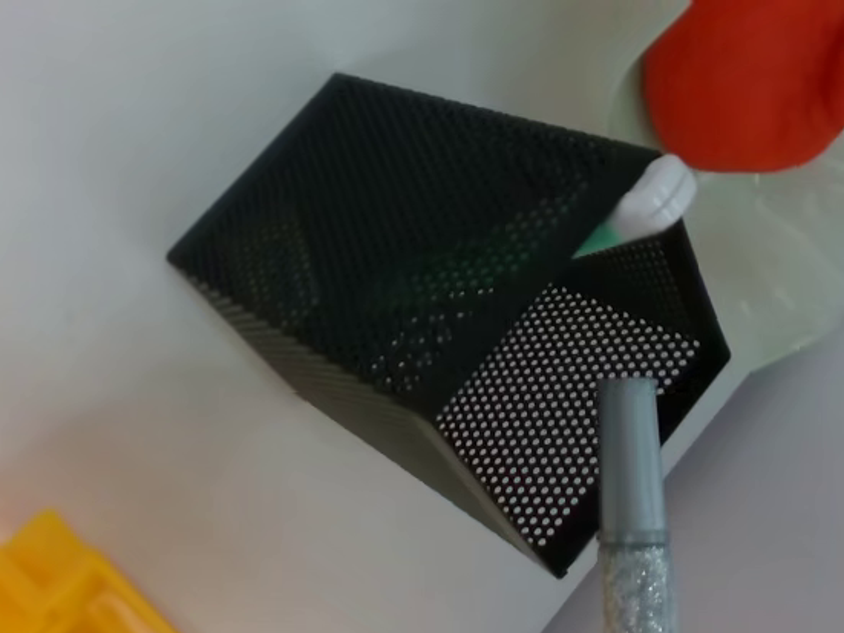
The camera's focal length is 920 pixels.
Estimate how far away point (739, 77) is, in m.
0.31
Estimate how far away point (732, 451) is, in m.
0.47
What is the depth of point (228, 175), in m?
0.25
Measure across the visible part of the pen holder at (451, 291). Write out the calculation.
Actual size ≈ 12.8 cm
Edges: (283, 129), (681, 420)
Size in pixels = sqrt((681 - 283)^2 + (420 - 129)^2) = 493 px
